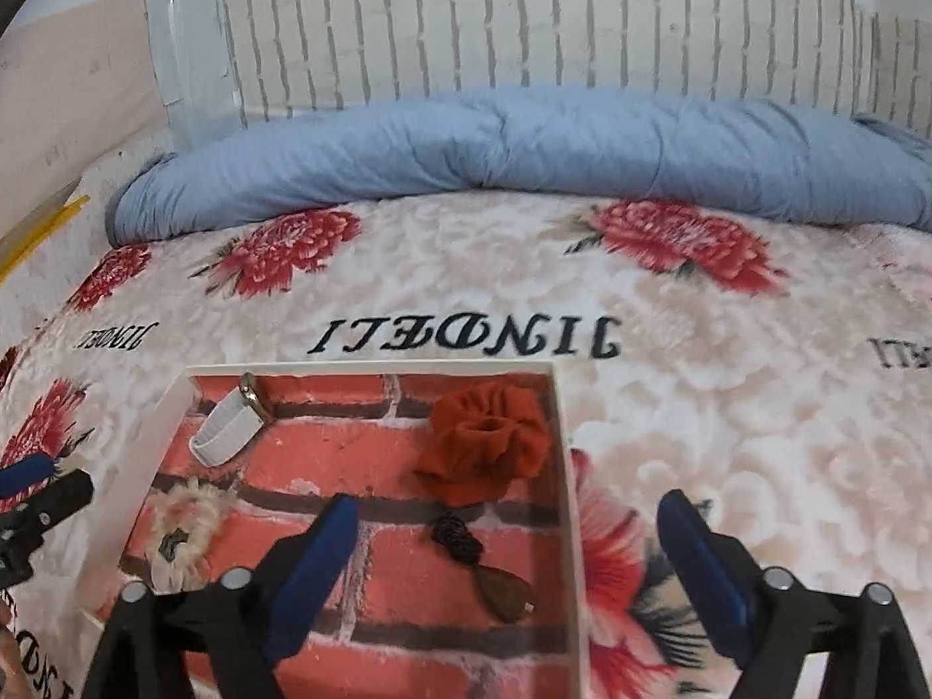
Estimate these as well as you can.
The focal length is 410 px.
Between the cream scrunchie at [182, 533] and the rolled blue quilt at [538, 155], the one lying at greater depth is the rolled blue quilt.
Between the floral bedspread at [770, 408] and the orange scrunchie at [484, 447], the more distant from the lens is the floral bedspread.
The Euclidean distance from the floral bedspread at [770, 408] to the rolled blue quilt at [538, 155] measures 480 millimeters.
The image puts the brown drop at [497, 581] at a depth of 200 millimeters.
